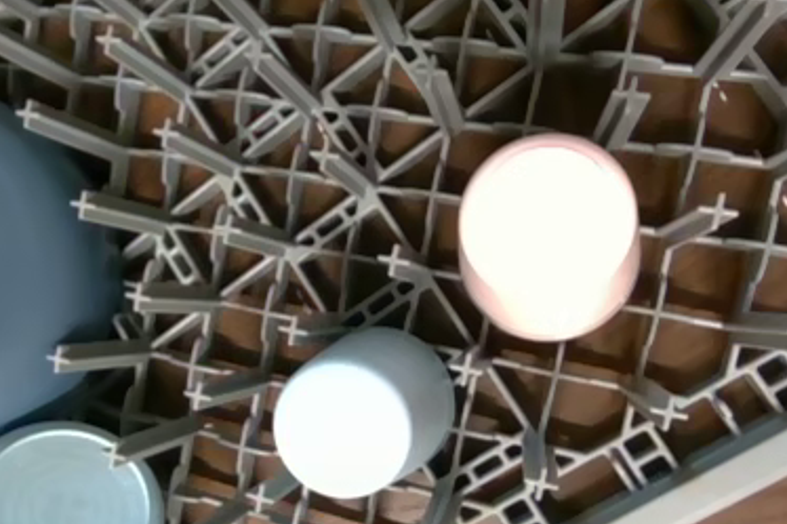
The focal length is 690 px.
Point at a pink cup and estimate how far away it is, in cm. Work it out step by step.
Location: (550, 236)
Opposite edges: (460, 242), (639, 233)
Span in pixels = √((639 - 460)² + (242 - 233)²) = 179 px
Actual span ≈ 5.8 cm
Distance from the camera = focal length · actual span / span in pixels = 690 · 5.8 / 179 = 22.4 cm
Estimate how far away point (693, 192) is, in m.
0.318
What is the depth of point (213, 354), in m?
0.395
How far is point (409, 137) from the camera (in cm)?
35.5
